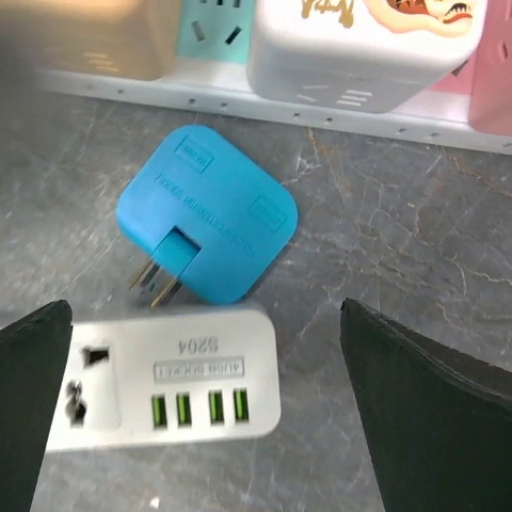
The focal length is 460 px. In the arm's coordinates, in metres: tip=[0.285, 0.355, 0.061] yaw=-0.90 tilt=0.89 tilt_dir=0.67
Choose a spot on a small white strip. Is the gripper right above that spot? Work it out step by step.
Small white strip: pixel (186, 384)
Spot straight below the gripper: (207, 301)
Gap right in the picture ≈ -0.008 m
Gap up in the picture ≈ -0.031 m
Picture right, in the arm's axes = (cos(yaw), sin(yaw)) = (cos(-0.90), sin(-0.90)) = (0.622, -0.783)
Picture up, in the arm's axes = (-sin(yaw), cos(yaw)) = (0.783, 0.622)
Move = gap right × picture right + gap up × picture up = -0.008 × (0.622, -0.783) + (-0.031) × (0.783, 0.622) = (-0.029, -0.013) m
Goal = tip + move = (0.285, 0.355) + (-0.029, -0.013) = (0.256, 0.342) m
Length of the move = √((-0.029)² + (-0.013)²) = 0.032 m
Lined up (within 0.02 m)? 0.032 ≥ 0.02, so no
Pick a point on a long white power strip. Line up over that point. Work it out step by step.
Long white power strip: pixel (398, 121)
Spot straight below the gripper: (207, 301)
Gap right in the picture ≈ 0.072 m
Gap up in the picture ≈ 0.068 m
Picture right, in the arm's axes = (cos(yaw), sin(yaw)) = (cos(-0.90), sin(-0.90)) = (0.622, -0.783)
Picture up, in the arm's axes = (-sin(yaw), cos(yaw)) = (0.783, 0.622)
Move = gap right × picture right + gap up × picture up = 0.072 × (0.622, -0.783) + 0.068 × (0.783, 0.622) = (0.098, -0.014) m
Goal = tip + move = (0.285, 0.355) + (0.098, -0.014) = (0.383, 0.341) m
Length of the move = √(0.098² + (-0.014)²) = 0.099 m
Already lined up (within 0.02 m)? 0.099 ≥ 0.02, so no
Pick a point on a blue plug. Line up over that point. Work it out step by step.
Blue plug: pixel (212, 208)
Spot straight below the gripper: (207, 301)
Gap right in the picture ≈ 0.003 m
Gap up in the picture ≈ 0.037 m
Picture right, in the arm's axes = (cos(yaw), sin(yaw)) = (cos(-0.90), sin(-0.90)) = (0.622, -0.783)
Picture up, in the arm's axes = (-sin(yaw), cos(yaw)) = (0.783, 0.622)
Move = gap right × picture right + gap up × picture up = 0.003 × (0.622, -0.783) + 0.037 × (0.783, 0.622) = (0.031, 0.021) m
Goal = tip + move = (0.285, 0.355) + (0.031, 0.021) = (0.316, 0.376) m
Length of the move = √(0.031² + 0.021²) = 0.037 m
Already lined up (within 0.02 m)? 0.037 ≥ 0.02, so no
